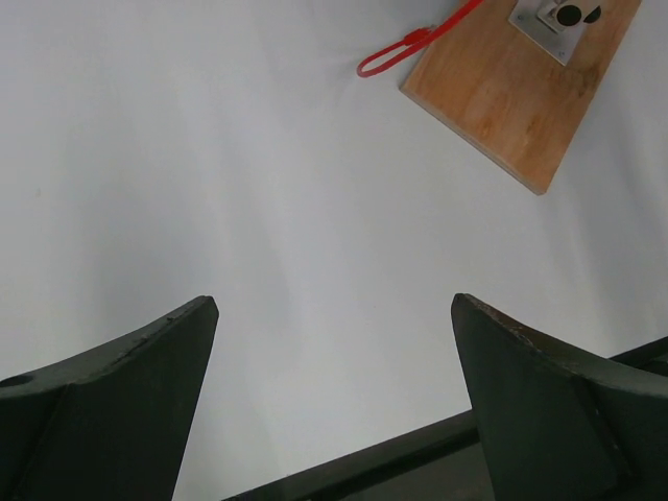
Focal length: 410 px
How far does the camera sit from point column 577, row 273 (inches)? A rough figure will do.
Roughly 20in

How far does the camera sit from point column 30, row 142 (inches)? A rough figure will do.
Roughly 15in

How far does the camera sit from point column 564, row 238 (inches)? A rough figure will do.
Roughly 20in

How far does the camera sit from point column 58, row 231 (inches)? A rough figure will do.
Roughly 15in

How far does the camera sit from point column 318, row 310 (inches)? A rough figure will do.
Roughly 17in

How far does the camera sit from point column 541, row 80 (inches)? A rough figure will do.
Roughly 21in

